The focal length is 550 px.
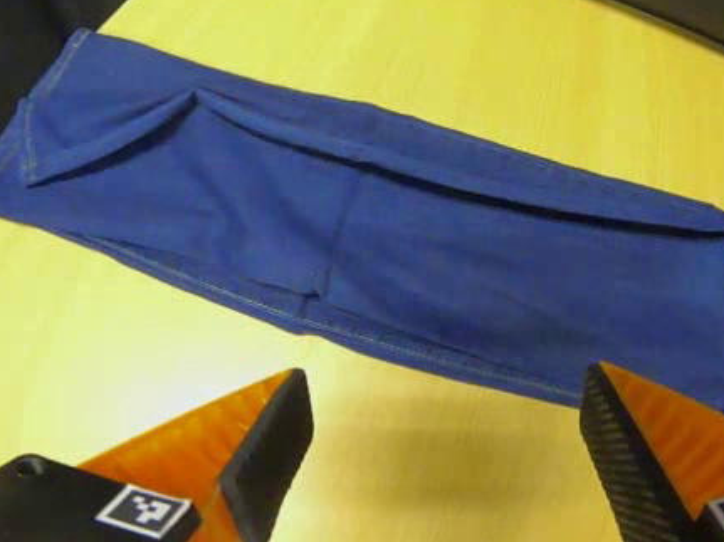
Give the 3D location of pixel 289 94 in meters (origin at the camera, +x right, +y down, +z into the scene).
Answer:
(-0.025, -0.065, 0.167)

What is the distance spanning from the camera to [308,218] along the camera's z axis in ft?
0.520

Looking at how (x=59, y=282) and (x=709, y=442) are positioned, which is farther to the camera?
(x=59, y=282)

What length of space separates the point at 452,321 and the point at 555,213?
0.052m

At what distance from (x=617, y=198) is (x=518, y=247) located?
41 mm

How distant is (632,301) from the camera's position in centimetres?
15.7

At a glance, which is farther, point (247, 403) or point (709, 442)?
point (247, 403)

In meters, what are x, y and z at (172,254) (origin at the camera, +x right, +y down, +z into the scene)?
(-0.057, -0.004, 0.156)

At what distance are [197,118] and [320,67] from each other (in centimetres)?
4.7

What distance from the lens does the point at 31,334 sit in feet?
0.484

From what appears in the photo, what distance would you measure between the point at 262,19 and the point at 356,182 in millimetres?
85

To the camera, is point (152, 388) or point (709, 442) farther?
point (152, 388)

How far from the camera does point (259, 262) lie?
0.508 feet

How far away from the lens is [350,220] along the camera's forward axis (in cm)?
15.9

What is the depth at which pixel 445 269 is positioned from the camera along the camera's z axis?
15.6cm

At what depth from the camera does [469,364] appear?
0.151 m

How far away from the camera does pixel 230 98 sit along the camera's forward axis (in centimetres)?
16.3

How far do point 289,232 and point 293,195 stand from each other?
0.044 feet

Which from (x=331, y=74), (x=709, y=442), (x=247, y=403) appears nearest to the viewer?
(x=709, y=442)

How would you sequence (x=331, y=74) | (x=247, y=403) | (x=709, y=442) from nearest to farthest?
1. (x=709, y=442)
2. (x=247, y=403)
3. (x=331, y=74)

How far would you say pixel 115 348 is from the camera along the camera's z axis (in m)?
0.148

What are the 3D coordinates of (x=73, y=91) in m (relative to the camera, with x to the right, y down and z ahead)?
(-0.107, -0.065, 0.164)

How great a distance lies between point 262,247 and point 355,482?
0.266 feet
